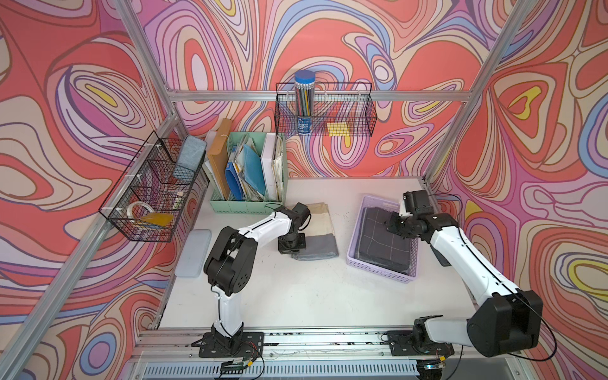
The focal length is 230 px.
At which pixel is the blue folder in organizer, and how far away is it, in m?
(234, 181), 0.997 m
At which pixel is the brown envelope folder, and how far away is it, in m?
(218, 154), 0.838 m
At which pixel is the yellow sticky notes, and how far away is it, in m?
(342, 128), 0.930 m
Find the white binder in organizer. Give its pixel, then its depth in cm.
(269, 147), 97.6 cm
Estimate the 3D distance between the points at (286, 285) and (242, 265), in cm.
41.5
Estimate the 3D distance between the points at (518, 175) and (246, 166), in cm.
93.3
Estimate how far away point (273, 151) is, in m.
0.960
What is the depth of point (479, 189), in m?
0.890
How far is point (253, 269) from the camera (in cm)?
54.7
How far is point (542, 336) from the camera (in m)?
0.666
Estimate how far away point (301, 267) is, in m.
0.917
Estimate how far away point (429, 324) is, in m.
0.639
